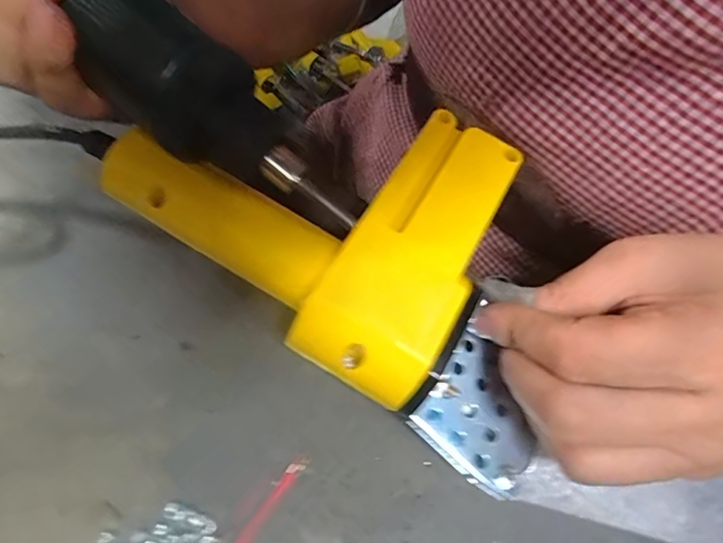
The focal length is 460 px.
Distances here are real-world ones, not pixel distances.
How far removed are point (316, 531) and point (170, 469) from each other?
6.3 centimetres

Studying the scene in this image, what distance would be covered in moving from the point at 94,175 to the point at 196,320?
9.6 cm

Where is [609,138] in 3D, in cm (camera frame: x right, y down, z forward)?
(10.3, -5.5, 19.0)

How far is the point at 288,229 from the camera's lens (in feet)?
0.580

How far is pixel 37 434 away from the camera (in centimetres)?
18.6

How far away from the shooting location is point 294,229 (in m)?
0.177

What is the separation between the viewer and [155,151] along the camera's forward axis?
0.552ft

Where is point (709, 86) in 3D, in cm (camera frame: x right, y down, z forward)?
(12.4, -6.6, 16.3)

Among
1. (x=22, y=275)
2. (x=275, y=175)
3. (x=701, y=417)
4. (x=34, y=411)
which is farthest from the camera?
(x=22, y=275)

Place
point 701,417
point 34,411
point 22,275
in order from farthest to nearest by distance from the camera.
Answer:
point 22,275 → point 34,411 → point 701,417

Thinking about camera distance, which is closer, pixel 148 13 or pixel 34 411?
pixel 148 13

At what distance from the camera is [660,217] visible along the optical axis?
19.3cm

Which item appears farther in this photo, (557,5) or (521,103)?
(521,103)

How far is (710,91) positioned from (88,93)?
22.2 centimetres

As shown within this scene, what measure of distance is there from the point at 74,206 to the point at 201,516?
0.164 metres

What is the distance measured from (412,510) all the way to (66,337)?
0.166 metres

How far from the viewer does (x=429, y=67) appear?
0.240 meters

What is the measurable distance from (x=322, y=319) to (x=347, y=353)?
1.5 centimetres

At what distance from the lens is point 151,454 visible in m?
0.184

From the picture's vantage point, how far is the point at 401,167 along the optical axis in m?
0.180

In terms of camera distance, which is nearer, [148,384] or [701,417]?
[701,417]

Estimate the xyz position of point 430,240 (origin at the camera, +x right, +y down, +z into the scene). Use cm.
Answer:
(2.6, -1.2, 17.0)

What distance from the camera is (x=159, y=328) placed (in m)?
0.203
